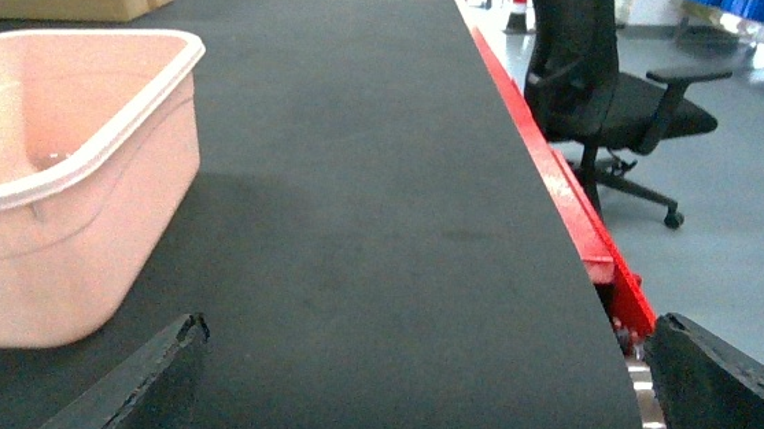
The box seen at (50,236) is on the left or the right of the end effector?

left

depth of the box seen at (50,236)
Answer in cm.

roughly 32.1 centimeters

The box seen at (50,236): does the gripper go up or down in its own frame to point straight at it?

down

